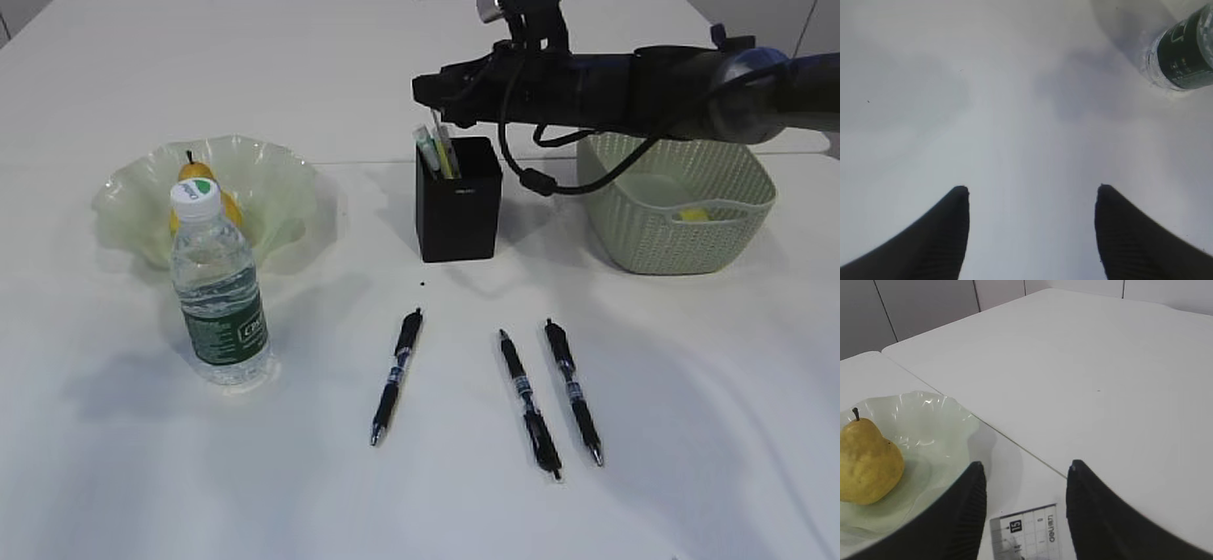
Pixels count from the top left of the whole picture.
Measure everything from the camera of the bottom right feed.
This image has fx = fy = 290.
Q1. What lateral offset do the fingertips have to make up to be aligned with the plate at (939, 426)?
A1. left: 0.109 m

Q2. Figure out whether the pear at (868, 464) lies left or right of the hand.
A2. left

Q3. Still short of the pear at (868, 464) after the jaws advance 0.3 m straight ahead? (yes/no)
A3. no

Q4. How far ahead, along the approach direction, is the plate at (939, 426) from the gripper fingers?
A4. 0.238 m

